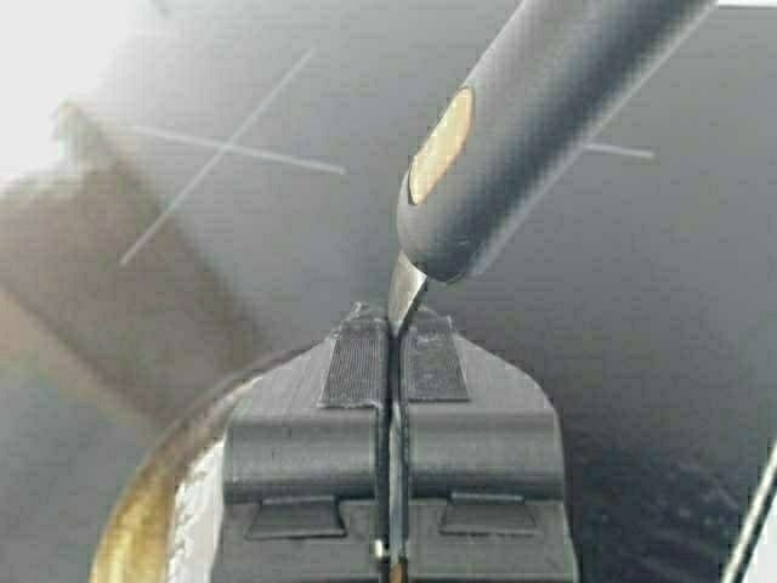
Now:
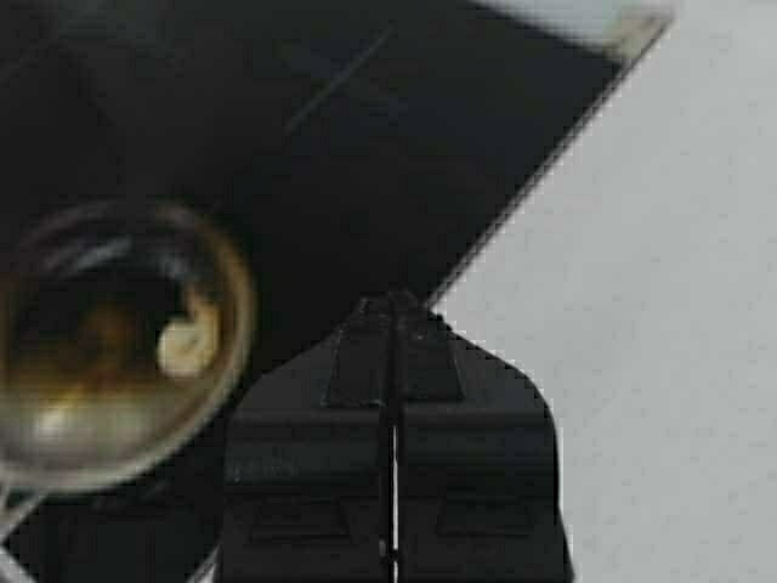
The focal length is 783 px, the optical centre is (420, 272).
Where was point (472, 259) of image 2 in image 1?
out of view
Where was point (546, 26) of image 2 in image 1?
out of view
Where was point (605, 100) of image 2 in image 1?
out of view
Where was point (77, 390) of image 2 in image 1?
out of view
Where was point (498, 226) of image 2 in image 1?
out of view
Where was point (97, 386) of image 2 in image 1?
out of view
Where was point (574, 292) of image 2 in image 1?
out of view
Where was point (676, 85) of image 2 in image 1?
out of view
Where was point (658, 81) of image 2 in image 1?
out of view
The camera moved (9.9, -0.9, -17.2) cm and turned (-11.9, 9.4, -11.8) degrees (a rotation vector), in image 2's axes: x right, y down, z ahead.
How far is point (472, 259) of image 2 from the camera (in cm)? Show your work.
Same point in image 1: out of view, so can't triangulate
Estimated depth ≈ 52.1 cm
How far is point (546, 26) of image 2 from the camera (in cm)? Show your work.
Same point in image 1: out of view, so can't triangulate
Estimated depth ≈ 63.5 cm
